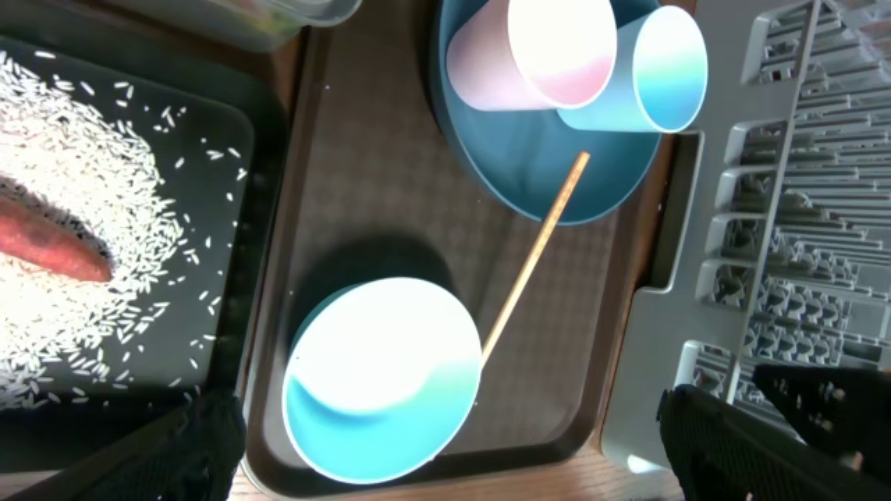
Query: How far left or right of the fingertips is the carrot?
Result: 6.8 inches to the left.
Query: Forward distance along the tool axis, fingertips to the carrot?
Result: About 4.0 inches.
